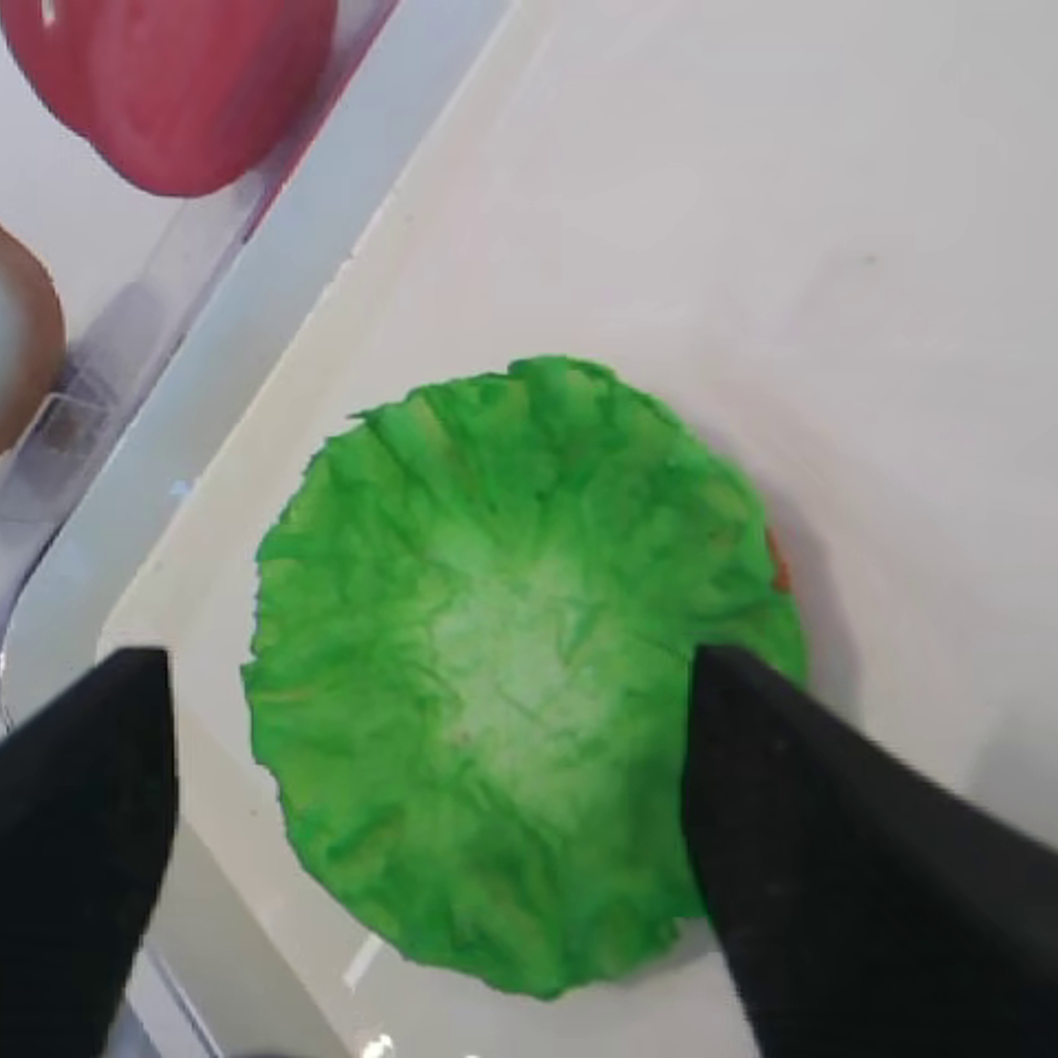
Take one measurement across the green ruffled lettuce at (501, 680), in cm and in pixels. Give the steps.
Physical size ≈ 11.5 cm
Endpoints: (391, 943), (626, 386)
Size in the image = √((626 − 391)² + (943 − 386)²) = 605 px
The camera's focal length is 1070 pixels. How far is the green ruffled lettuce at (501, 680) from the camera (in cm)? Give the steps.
Distance from the camera = focal length × physical size ÷ size in the image = 1070 × 11.5 ÷ 605 = 20.3 cm
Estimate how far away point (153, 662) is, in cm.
11.3
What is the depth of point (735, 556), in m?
0.20
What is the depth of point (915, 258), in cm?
20.8
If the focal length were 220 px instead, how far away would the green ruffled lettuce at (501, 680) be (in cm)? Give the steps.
Distance from the camera = focal length × physical size ÷ size in the image = 220 × 11.5 ÷ 605 = 4.2 cm
